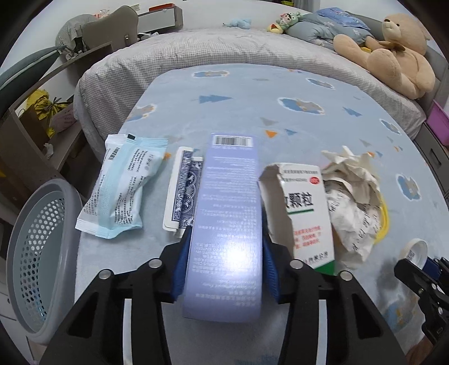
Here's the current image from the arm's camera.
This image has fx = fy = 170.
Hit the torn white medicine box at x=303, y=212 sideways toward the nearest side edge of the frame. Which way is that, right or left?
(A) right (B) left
(A) right
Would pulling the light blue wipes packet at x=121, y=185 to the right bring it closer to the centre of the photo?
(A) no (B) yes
(B) yes
